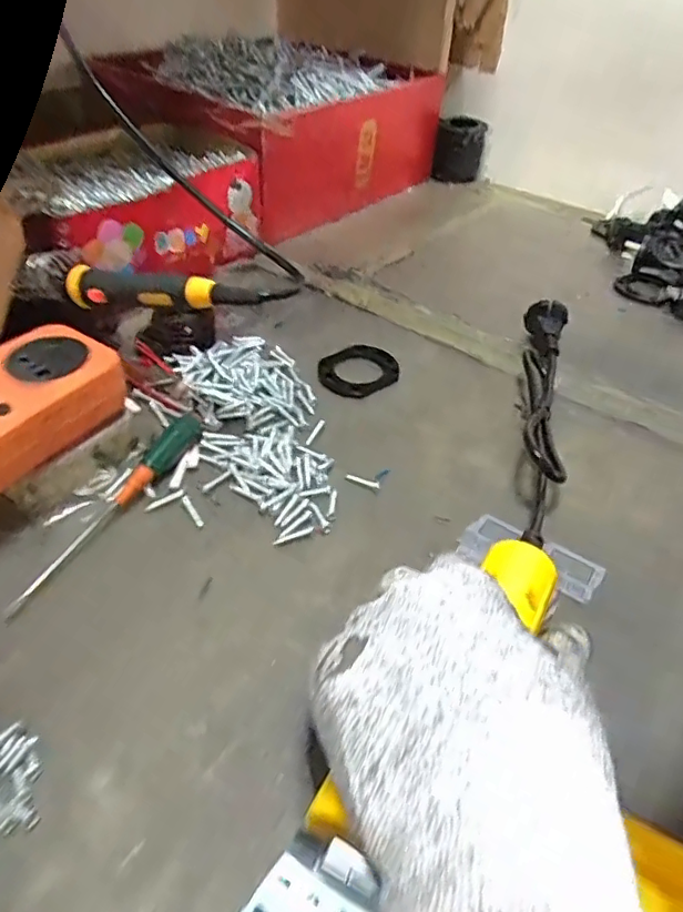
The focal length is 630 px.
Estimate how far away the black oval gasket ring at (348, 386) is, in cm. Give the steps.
Endpoints: (317, 372), (400, 372)
Real size ≈ 6.0 cm
Size in pixels = 400 − 317 = 83 px
Distance from the camera = focal length × real size ÷ size in pixels = 630 × 6.0 ÷ 83 = 45.5 cm
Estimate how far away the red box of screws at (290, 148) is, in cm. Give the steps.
Endpoints: (90, 66), (443, 89)
Real size ≈ 39.9 cm
Size in pixels = √((443 − 90)² + (89 − 66)²) = 354 px
Distance from the camera = focal length × real size ÷ size in pixels = 630 × 39.9 ÷ 354 = 71.0 cm
